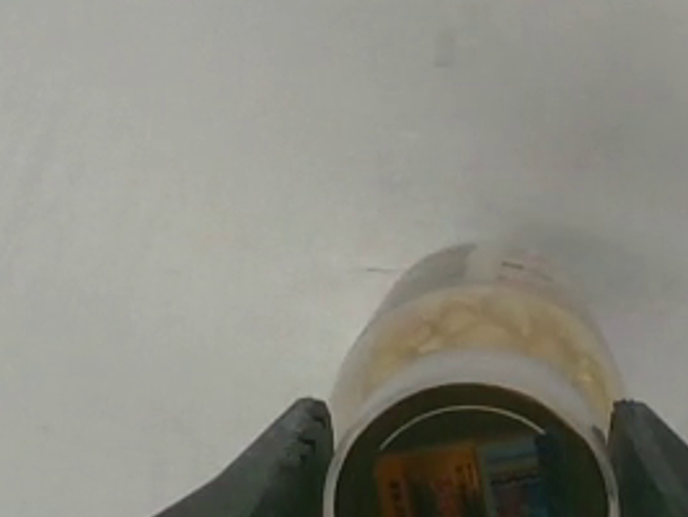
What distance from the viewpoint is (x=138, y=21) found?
321mm

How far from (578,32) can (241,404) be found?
0.151m

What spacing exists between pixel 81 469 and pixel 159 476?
0.99 inches

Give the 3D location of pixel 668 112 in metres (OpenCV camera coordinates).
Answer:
(0.095, -0.043, 0.286)

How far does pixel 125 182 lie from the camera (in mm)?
321

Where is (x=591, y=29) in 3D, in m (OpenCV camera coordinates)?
(0.073, -0.067, 0.292)

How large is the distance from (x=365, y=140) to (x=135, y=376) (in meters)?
0.101

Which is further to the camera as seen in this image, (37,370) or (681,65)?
(37,370)

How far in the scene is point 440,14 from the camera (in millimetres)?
301

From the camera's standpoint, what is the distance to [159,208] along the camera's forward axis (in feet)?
1.047

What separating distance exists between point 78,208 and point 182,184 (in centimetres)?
3.4

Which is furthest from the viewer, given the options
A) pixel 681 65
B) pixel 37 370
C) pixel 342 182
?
pixel 37 370

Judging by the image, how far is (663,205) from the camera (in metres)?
0.286

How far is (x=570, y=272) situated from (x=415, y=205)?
5.0 centimetres

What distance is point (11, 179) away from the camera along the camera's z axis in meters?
0.329

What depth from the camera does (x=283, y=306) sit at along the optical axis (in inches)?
12.23

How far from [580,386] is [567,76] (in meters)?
0.174

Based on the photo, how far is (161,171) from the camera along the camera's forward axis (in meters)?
0.319

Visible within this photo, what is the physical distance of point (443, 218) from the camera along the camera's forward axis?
11.83 inches

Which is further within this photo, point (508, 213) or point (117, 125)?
point (117, 125)

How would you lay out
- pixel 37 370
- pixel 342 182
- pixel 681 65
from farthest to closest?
pixel 37 370 → pixel 342 182 → pixel 681 65

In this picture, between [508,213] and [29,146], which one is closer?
[508,213]

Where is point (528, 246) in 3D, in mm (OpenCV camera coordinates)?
(55, -3, 294)
